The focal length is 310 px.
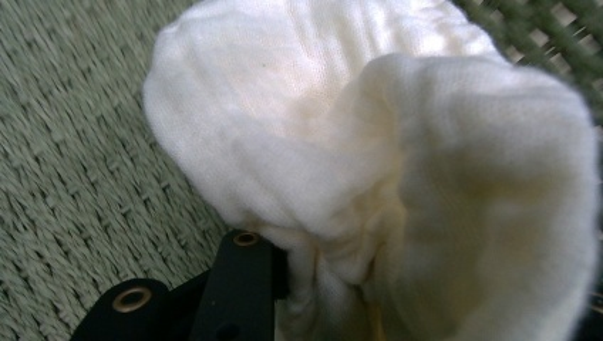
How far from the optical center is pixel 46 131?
14.9 centimetres

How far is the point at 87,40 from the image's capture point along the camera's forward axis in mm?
159

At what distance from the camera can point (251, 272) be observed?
0.065m

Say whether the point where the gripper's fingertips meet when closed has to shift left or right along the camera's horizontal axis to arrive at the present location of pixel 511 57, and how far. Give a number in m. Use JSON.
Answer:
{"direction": "right", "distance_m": 0.108}

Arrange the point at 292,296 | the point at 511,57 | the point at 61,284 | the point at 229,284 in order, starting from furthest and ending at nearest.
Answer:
the point at 511,57, the point at 61,284, the point at 292,296, the point at 229,284

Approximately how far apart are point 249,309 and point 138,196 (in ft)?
0.382

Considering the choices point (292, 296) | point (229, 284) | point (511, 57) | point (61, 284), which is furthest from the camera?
point (511, 57)

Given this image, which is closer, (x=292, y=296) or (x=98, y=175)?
(x=292, y=296)

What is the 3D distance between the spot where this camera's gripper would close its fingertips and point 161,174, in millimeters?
86

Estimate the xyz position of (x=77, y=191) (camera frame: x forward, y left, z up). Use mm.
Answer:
(146, 107, -10)

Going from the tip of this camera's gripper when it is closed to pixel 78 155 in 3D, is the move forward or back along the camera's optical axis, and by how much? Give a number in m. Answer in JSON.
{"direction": "forward", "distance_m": 0.035}

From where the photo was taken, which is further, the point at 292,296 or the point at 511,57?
the point at 511,57

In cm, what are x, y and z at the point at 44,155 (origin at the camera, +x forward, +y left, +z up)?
(14.9, 12.5, 0.7)

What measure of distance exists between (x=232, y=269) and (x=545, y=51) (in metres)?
0.207

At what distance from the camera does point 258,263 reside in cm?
6.9

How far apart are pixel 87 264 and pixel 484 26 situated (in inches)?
9.46

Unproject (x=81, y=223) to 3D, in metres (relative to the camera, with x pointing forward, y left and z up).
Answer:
(0.144, 0.103, -0.025)

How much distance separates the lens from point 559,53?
0.174 m

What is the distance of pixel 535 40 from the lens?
0.174 metres

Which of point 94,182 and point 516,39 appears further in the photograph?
point 516,39

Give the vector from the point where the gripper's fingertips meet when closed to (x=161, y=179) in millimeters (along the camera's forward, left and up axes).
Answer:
(36, 78, 3)

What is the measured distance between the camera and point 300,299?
8.3 cm

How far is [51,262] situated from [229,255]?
0.400 ft

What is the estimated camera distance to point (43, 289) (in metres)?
0.138

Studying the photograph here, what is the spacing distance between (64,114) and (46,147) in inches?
0.71

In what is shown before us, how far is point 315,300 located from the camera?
0.273ft

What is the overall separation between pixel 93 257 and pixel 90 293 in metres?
0.016
